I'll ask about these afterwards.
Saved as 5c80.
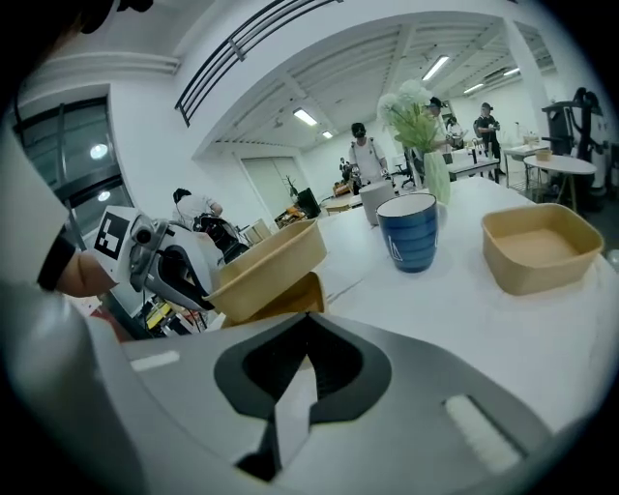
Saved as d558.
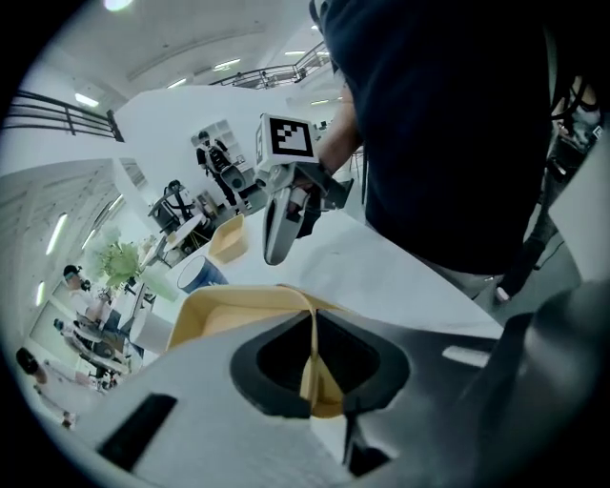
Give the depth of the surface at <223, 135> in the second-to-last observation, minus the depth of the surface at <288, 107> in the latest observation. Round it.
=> -0.6 metres
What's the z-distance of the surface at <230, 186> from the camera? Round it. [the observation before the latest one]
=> About 2.7 metres
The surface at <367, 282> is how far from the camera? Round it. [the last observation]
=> About 0.2 metres
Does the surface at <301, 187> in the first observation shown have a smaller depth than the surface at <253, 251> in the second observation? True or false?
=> False
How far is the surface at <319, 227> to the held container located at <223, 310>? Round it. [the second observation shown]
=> About 0.3 metres
